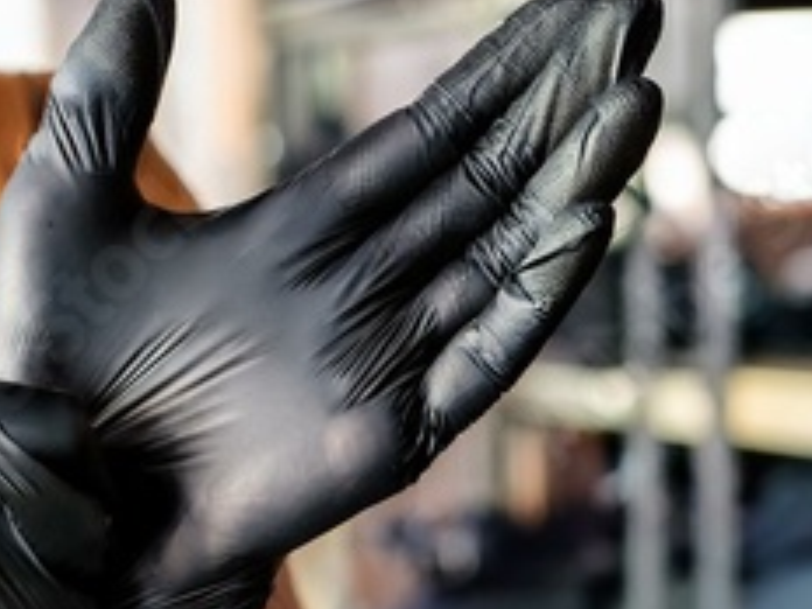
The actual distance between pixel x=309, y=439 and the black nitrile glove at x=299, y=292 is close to 3.7cm.
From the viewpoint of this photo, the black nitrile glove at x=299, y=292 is 67.8cm away.
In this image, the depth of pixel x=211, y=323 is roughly 67.9cm.
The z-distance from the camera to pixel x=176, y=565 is 68.8cm.
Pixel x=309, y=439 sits 67.2cm from the camera.
